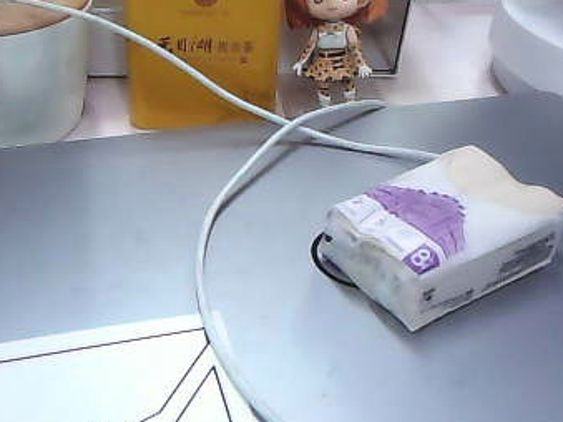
1. Estimate the real-world distance between the spot at pixel (374,406) and the spot at pixel (163,67). Use m. Return JSON.
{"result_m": 0.225}
2. What's the spatial distance between the spot at pixel (73,147) and the spot at pixel (158,19)? Use m. Return JSON.
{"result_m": 0.082}
3. Estimate, in the real 3D scene, the distance from the spot at pixel (166,318) to the spot at pixel (53,329). Use m. Return JSON.
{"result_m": 0.041}
4. The spot at pixel (220,93): less than 0.2 metres from camera? Return JSON.
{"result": false}
5. I need to know which is nearer the camera, the spot at pixel (53,329) or the spot at pixel (163,67). Return JSON.
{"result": "spot at pixel (53,329)"}
6. The spot at pixel (73,147): how much farther than the spot at pixel (374,406)? Use m. Return JSON.
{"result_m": 0.114}
7. Give the depth of the spot at pixel (158,19) relative to the camera. Use m. Return JSON.
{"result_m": 0.391}
